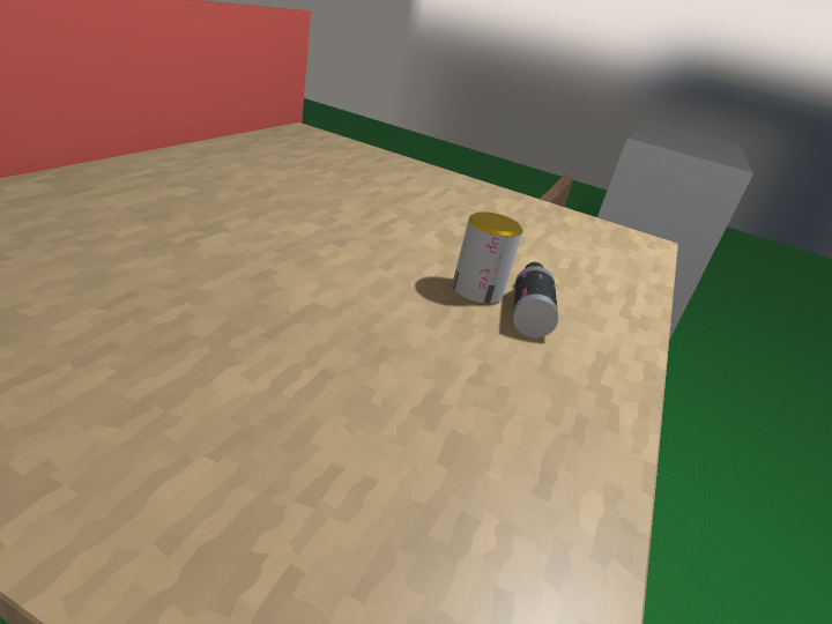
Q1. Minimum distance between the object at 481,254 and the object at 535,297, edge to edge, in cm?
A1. 1.2

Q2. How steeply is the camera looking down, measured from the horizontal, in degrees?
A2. 30

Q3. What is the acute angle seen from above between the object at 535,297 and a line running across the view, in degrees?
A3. 80

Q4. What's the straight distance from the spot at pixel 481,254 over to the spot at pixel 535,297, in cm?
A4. 9.2

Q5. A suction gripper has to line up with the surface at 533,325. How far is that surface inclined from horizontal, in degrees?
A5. 90

